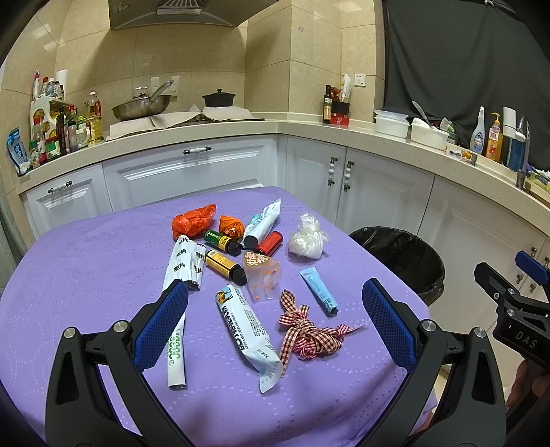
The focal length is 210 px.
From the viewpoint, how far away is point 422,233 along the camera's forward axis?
0.56 metres

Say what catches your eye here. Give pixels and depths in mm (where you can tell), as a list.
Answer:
- red checked ribbon [309, 332]: 187 mm
- white tube [263, 225]: 350 mm
- speckled counter [206, 134]: 765 mm
- white snack wrapper [249, 335]: 184 mm
- wok [141, 108]: 696 mm
- clear plastic bag [308, 239]

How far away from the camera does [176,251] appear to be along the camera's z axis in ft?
0.95

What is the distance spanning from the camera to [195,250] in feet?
0.98

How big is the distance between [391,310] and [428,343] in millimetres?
26

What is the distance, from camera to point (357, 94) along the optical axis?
109.2 centimetres

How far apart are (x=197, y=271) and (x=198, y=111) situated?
42.12 inches

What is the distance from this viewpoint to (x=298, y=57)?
2.986 feet

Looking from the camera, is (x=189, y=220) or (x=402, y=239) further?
(x=402, y=239)

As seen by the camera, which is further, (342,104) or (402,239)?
(342,104)

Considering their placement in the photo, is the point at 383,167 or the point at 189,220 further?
the point at 383,167

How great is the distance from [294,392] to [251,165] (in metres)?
0.94

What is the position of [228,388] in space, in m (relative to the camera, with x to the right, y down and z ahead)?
(-0.045, 0.153, 0.148)

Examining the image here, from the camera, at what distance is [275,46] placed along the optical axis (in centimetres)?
93.1

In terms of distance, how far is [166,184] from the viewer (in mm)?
759

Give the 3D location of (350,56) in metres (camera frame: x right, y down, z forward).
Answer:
(0.483, -1.087, 1.015)

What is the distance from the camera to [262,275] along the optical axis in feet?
0.89

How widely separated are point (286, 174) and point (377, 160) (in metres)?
0.50
